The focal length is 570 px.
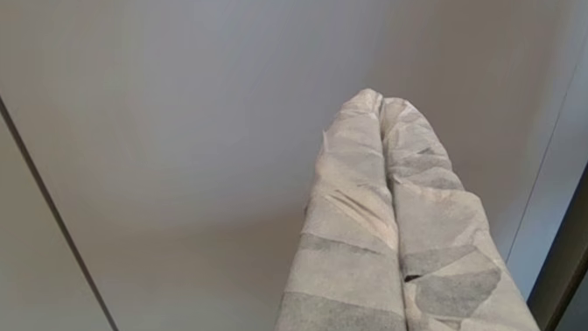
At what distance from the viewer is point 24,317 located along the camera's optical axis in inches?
20.53

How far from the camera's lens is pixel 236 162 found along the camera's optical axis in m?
0.461

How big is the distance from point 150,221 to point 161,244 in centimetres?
3.4

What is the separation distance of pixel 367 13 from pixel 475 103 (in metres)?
0.155

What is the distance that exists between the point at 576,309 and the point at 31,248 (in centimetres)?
68.6

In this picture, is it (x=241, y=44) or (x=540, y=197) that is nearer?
(x=241, y=44)

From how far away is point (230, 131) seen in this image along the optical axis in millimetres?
436

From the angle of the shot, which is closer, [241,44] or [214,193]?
[241,44]

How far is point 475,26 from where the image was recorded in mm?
431

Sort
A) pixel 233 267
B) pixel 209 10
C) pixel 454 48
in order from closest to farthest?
pixel 209 10 → pixel 454 48 → pixel 233 267

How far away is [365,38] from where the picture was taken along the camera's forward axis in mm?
409

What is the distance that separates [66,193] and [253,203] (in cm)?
14.9

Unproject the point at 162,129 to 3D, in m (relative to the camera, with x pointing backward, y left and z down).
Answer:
(-0.417, 0.095, -0.027)

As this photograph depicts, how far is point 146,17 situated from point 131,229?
7.79 inches

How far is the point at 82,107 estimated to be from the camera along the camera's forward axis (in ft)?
1.267

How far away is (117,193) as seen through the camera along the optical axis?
0.450 meters

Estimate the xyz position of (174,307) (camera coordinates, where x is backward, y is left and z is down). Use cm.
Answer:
(-57.5, 11.8, 14.0)

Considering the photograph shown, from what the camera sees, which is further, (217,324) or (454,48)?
(217,324)

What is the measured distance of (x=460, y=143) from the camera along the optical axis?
52.3 centimetres

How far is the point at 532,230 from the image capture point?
26.99 inches

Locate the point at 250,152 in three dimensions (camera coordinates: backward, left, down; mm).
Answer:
(-459, 35, -11)

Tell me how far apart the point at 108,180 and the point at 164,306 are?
18.1 centimetres

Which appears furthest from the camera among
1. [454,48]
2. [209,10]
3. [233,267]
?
[233,267]
